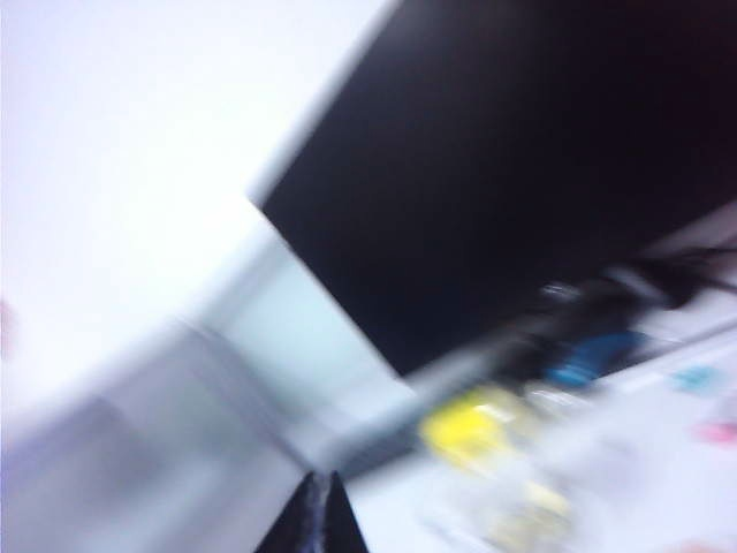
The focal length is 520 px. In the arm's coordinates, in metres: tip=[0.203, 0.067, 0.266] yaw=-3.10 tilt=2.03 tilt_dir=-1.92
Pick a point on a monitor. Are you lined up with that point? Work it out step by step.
Monitor: at (518, 151)
Where the gripper would land if lowered vertically: below the image
Error right in the image ~ 0.211 m
Error up in the image ~ 0.386 m
Image right, in the arm's axes = (cos(yaw), sin(yaw)) = (cos(-3.10), sin(-3.10)) = (-0.999, -0.042)
Image up, in the arm's axes = (-sin(yaw), cos(yaw)) = (0.042, -0.999)
Move = error right * image right + error up * image up = 0.211 * (-0.999, -0.042) + 0.386 * (0.042, -0.999) = (-0.195, -0.394) m
Target = tip + move = (0.203, 0.067) + (-0.195, -0.394) = (0.008, -0.327) m
Distance to move = sqrt((-0.195)**2 + (-0.394)**2) = 0.440 m
Lined up (within 0.02 m)? 0.440 >= 0.02, so no
